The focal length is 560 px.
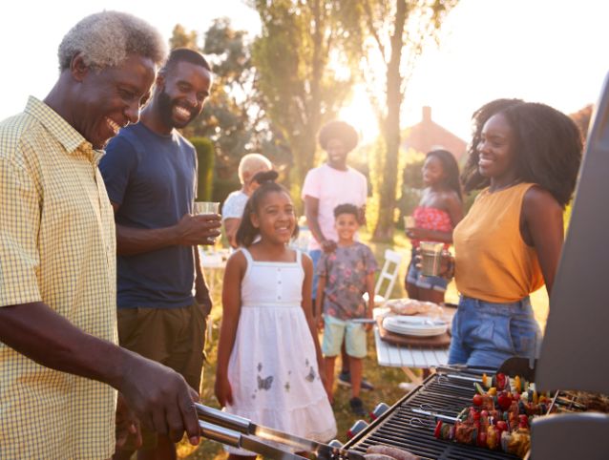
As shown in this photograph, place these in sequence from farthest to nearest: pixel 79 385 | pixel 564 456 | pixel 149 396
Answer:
1. pixel 79 385
2. pixel 149 396
3. pixel 564 456

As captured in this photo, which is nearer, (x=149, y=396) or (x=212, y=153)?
(x=149, y=396)

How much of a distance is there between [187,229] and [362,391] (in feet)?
11.7

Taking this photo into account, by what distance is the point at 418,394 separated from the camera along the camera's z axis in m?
2.27

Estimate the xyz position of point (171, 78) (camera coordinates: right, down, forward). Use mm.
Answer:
(-764, -868, 3189)

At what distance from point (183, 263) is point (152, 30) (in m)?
1.55

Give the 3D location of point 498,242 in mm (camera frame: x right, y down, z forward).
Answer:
(915, 61, 2617)

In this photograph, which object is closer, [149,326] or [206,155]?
[149,326]

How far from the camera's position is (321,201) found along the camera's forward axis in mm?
5828

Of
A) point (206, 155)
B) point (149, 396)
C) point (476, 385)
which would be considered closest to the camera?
point (149, 396)

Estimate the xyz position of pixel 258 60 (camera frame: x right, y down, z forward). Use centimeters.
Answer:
(-180, -660, 2166)

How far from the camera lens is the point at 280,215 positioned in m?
3.79

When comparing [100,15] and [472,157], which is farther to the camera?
[472,157]

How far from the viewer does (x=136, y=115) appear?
1.90m

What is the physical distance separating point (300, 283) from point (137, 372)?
2356mm

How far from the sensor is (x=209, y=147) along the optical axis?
20.2 m

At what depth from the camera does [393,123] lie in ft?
61.0

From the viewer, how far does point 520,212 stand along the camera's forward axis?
8.36 ft

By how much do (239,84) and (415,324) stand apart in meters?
35.8

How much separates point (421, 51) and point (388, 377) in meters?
14.1

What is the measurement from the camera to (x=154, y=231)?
2.93 metres

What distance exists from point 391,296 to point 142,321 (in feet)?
27.1

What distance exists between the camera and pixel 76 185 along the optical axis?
68.2 inches
